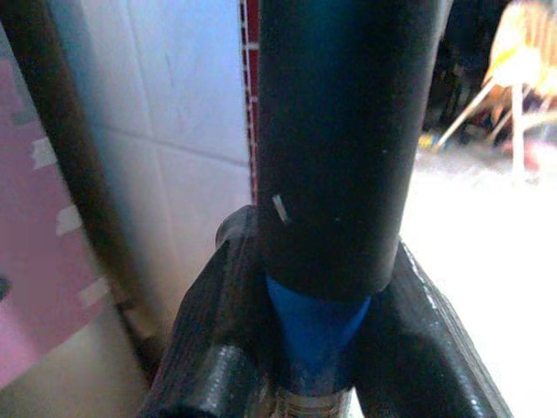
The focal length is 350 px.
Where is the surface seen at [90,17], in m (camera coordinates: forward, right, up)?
(0.431, -0.227, 0.225)

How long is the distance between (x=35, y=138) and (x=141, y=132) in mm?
128

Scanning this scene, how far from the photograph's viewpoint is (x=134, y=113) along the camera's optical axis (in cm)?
46.8

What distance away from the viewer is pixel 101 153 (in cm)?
57.2

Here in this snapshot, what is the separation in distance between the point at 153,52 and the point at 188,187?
0.167 metres

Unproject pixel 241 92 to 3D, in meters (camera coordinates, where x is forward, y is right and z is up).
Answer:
(0.342, -0.034, 0.106)

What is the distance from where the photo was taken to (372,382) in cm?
6.4

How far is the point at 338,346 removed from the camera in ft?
0.205

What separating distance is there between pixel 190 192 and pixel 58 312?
0.287 metres

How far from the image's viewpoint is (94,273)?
0.574 meters

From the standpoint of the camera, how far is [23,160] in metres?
0.443

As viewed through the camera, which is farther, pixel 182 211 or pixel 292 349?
pixel 182 211

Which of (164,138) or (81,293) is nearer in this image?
(164,138)

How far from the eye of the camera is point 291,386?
67mm

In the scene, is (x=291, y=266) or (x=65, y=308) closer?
(x=291, y=266)

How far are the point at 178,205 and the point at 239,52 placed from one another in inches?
10.00

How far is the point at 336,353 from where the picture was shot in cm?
6.3

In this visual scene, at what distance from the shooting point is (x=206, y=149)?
1.352 feet

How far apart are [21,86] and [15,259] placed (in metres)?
0.220

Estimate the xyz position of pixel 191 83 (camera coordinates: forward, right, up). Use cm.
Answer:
(37.7, -9.1, 12.8)

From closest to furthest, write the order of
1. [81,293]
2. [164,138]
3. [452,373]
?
1. [452,373]
2. [164,138]
3. [81,293]

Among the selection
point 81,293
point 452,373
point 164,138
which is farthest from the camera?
point 81,293

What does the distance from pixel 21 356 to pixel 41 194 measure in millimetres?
236
